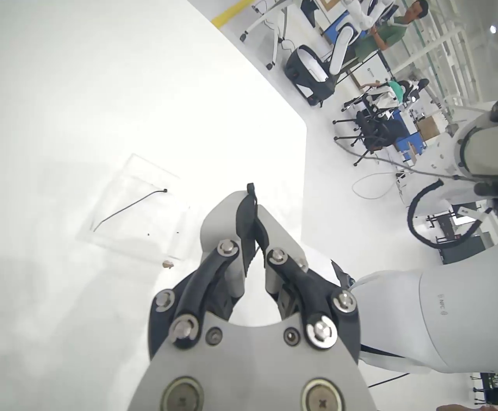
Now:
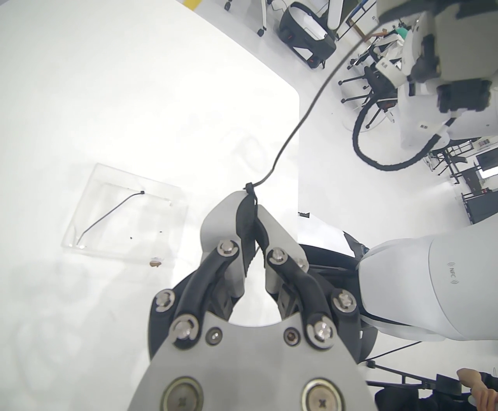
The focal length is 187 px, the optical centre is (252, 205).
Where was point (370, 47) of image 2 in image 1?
[364, 95]
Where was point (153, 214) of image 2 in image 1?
[172, 214]
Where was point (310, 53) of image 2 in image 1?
[311, 92]
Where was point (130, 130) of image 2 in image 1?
[161, 130]
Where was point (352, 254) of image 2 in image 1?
[338, 283]
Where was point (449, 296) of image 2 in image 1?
[438, 326]
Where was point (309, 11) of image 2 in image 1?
[315, 55]
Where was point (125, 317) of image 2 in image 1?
[132, 318]
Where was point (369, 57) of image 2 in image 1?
[362, 103]
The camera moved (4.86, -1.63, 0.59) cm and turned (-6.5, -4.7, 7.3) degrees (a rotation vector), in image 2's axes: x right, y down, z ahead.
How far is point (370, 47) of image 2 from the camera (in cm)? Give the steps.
In image 1: (364, 95)
Lens distortion: too large to triangulate
Depth ≈ 276.7 cm
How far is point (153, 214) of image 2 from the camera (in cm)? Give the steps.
In image 1: (172, 214)
Lens distortion: small
Corrected for the turn = (172, 214) rotated by (6.5, 4.7, -7.3) degrees = (190, 202)
Parallax in x = 190 - 153 = 37 px
Pixels from centre = 190 - 252 = -62 px
Depth = (focal length * move right - pixels from centre * move ahead) / parallax = (187 * 4.86 - (-62) * 0.59) / 37 = (908.82 - (-36.58)) / 37 = 945.4 / 37 = 25.6 cm
